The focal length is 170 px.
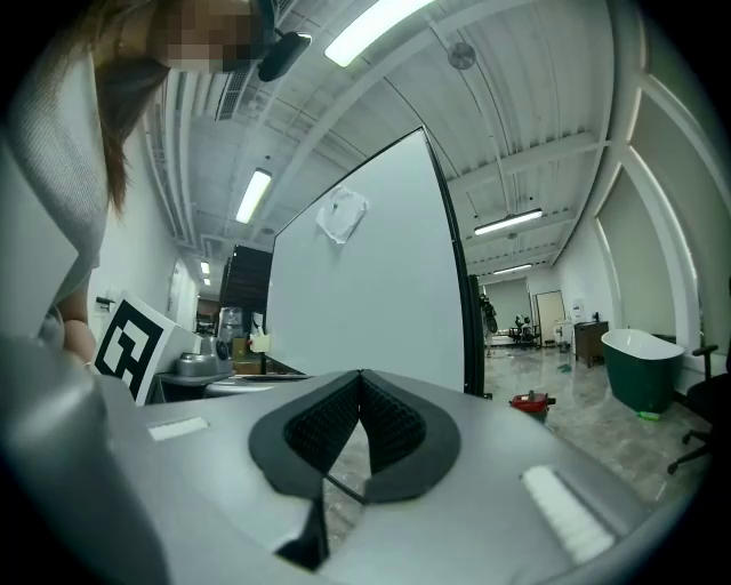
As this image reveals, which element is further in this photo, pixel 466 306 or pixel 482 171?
pixel 482 171

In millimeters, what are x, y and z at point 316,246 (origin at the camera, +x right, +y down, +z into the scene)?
(-207, -188, 724)

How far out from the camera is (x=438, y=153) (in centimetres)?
144.9

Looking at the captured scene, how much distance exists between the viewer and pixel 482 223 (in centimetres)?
262.8

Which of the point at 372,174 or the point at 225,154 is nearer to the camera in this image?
the point at 372,174

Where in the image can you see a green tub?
(639,369)

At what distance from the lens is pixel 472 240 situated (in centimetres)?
310.0

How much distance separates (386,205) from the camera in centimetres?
49.9

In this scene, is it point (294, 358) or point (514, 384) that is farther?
point (514, 384)

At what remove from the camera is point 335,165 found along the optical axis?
164.1cm

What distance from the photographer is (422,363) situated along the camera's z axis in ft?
1.18

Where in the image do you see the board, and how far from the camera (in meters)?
(367,273), 0.509 meters

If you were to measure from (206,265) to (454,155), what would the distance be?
542.8 cm

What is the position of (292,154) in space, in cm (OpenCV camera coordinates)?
(-74.7, -141.0, 145.7)

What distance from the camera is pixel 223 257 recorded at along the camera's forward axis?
10.945 ft

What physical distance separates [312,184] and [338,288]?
6.331 feet

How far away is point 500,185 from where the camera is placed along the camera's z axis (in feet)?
5.63

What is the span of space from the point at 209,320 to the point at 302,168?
19.391ft

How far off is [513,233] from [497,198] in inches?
45.59
